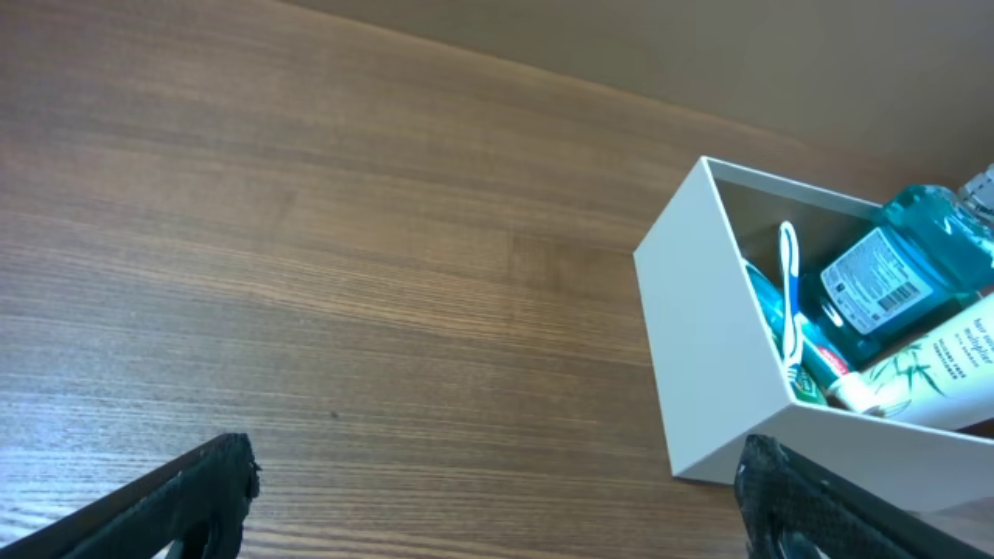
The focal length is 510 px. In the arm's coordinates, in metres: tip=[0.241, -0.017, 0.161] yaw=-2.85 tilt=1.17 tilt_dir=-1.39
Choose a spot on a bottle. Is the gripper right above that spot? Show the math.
Bottle: at (917, 266)
Where the gripper would land: below the picture
Error right in the picture ≈ 0.303 m
Error up in the picture ≈ 0.186 m
Picture right, in the arm's axes = (cos(yaw), sin(yaw)) = (cos(-2.85), sin(-2.85)) = (-0.958, -0.287)
Picture up, in the arm's axes = (-sin(yaw), cos(yaw)) = (0.287, -0.958)
Move = error right * picture right + error up * picture up = 0.303 * (-0.958, -0.287) + 0.186 * (0.287, -0.958) = (-0.237, -0.265) m
New position = tip + move = (0.241, -0.017) + (-0.237, -0.265) = (0.004, -0.282) m
Length of the move = sqrt((-0.237)^2 + (-0.265)^2) = 0.356 m
Lined up (within 0.02 m)? 0.356 >= 0.02, so no
